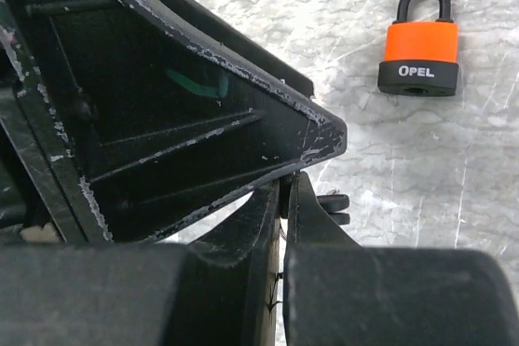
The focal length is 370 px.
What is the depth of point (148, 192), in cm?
10.7
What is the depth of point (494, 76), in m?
0.221
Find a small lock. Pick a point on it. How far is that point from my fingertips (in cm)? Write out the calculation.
Where the fingertips would meet: at (287, 179), depth ≈ 14.9 cm
Small lock: at (418, 65), depth ≈ 21.4 cm
Ahead = object depth - fingertip depth = 21.4 - 14.9 = 6.5 cm
Right of the fingertips ≈ 7.5 cm
Down from the fingertips ≈ -5.8 cm
Distance = sqrt(ahead^2 + right^2 + down^2) = sqrt(6.5^2 + 7.5^2 + (-5.8)^2) = 11.5 cm
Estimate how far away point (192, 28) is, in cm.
9.1
